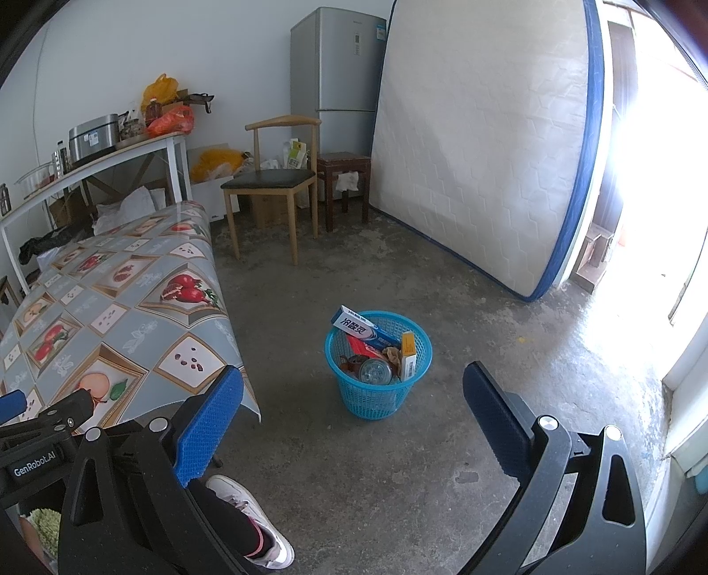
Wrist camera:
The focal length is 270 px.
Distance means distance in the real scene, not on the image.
Straight-line distance, pixel (524, 248) to pixel (560, 218)?
Answer:
24.2 cm.
I want to know how far pixel (524, 248) is from the camera.
Answer:
106.8 cm.
Say how far pixel (452, 221) is from pixel (163, 299).
Answer:
141.7 cm.
How far away from the viewer does pixel (452, 221) sit?
Answer:
140.0 cm.
I need to know which of pixel (262, 407) and pixel (396, 261) is farther from the camera.
Answer:
Pixel (396, 261).
Depth reading at pixel (163, 299)?
Answer:
31.7 cm.
i need the depth for pixel (371, 271)
Answer:
130.0 cm.
